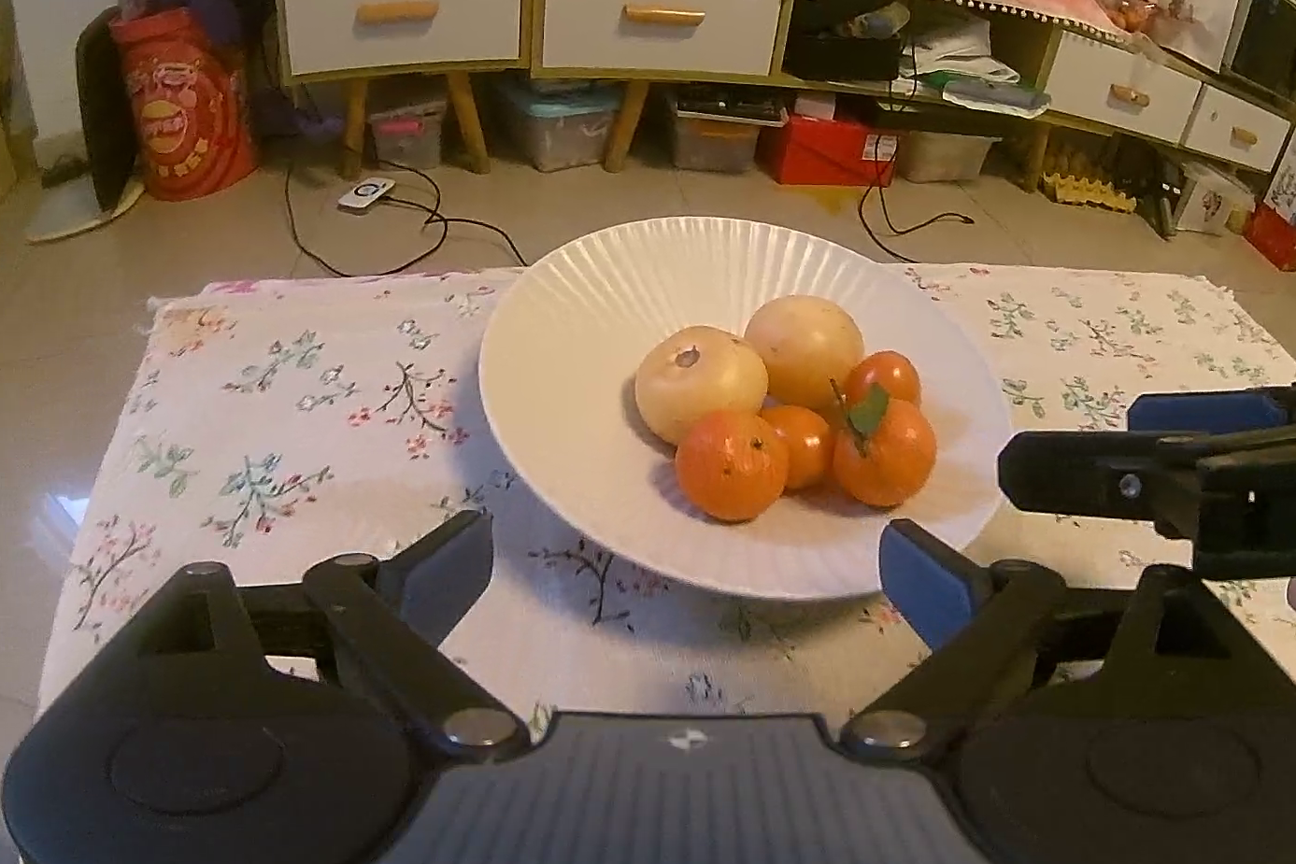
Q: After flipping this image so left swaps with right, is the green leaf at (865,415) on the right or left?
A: left
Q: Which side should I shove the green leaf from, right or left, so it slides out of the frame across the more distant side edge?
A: right
